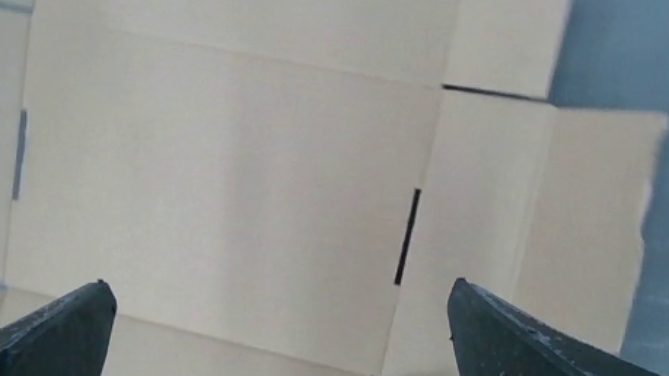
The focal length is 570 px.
To center on the brown corrugated cardboard paper box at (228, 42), the arm must translate left.
